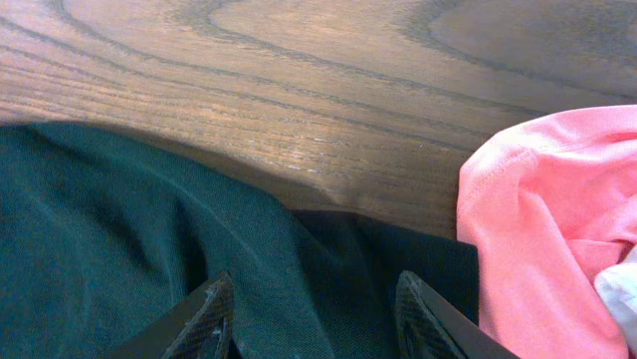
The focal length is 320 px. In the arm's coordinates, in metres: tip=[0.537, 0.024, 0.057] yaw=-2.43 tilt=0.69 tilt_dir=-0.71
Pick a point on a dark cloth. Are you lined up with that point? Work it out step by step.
Dark cloth: at (126, 222)
Where the gripper would land if it went straight down: (329, 284)
Error right in the picture ~ -0.106 m
Error up in the picture ~ 0.029 m
Picture right, in the arm's axes = (cos(yaw), sin(yaw)) = (cos(-2.43), sin(-2.43)) = (-0.757, -0.653)
Picture up, in the arm's axes = (-sin(yaw), cos(yaw)) = (0.653, -0.757)
Move = error right * picture right + error up * picture up = -0.106 * (-0.757, -0.653) + 0.029 * (0.653, -0.757) = (0.099, 0.047) m
Goal = tip + move = (0.537, 0.024) + (0.099, 0.047) = (0.636, 0.071) m
Distance to move = sqrt(0.099**2 + 0.047**2) = 0.110 m
Lined up (within 0.02 m)? 0.110 >= 0.02, so no
